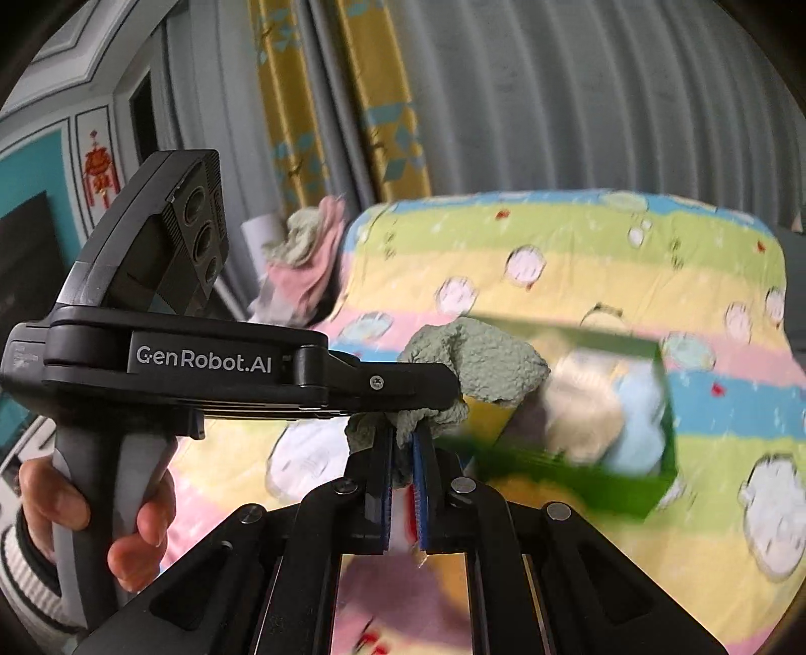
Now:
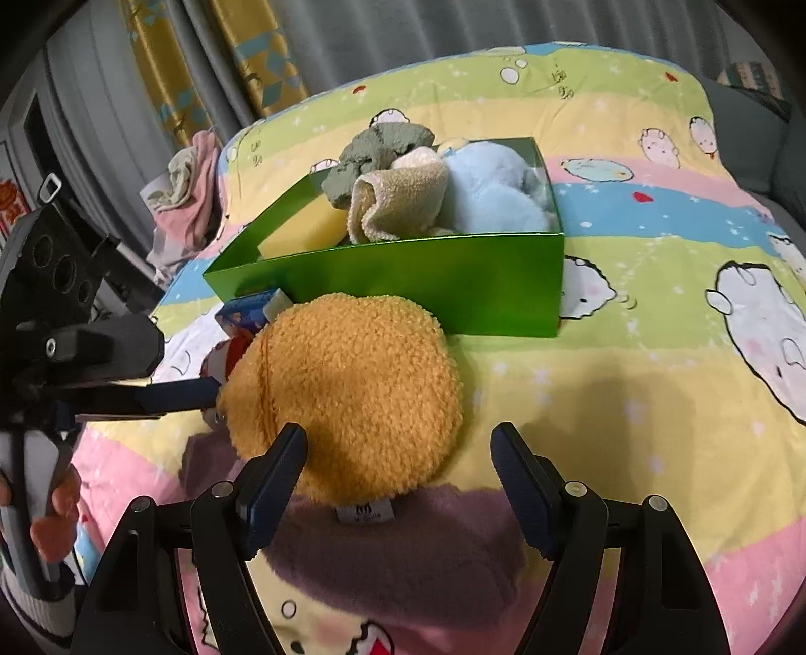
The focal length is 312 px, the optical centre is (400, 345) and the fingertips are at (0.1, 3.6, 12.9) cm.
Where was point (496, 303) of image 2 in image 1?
[620, 499]
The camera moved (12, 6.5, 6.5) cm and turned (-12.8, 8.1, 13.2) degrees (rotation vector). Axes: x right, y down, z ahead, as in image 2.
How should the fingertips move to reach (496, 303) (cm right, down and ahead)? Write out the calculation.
Match in image 1: (620, 499)
Lens distortion: too large to triangulate
Estimated depth ≈ 16.4 cm
Right of the camera ≈ 5.3 cm
Down from the camera ≈ -2.3 cm
Offset = (right, down, depth) − fingertips = (5.3, -2.3, 16.4) − (0.1, 3.6, 12.9) = (5.2, -5.9, 3.5) cm
Would the fingertips close on that exact spot? no
